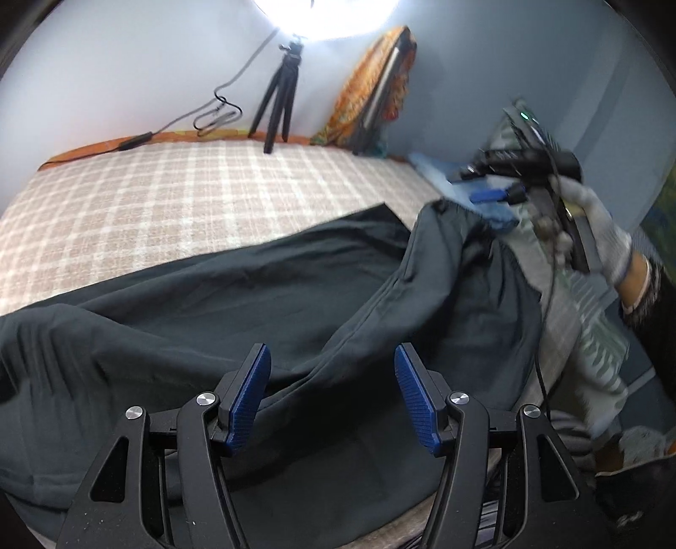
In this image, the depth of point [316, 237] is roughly 258 millimetres.
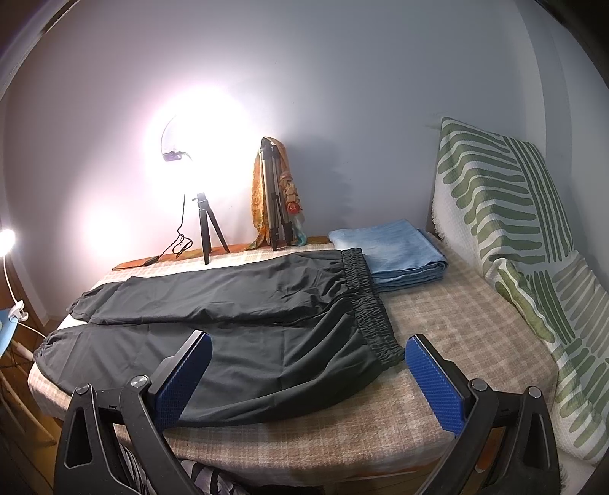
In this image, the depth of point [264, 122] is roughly 583 millimetres.
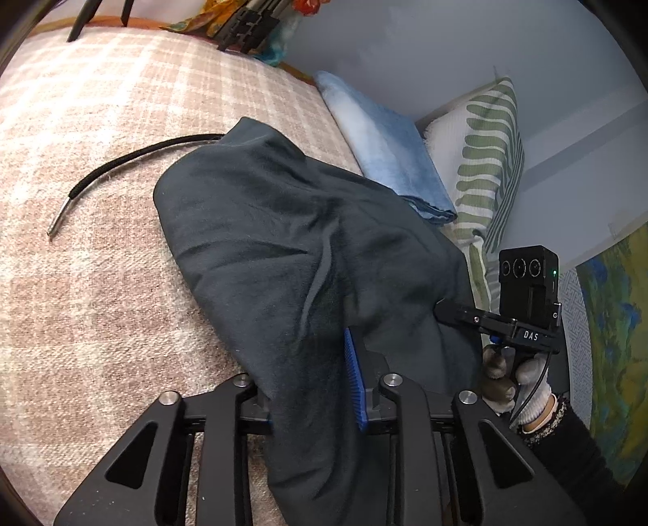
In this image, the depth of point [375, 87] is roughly 450 millimetres.
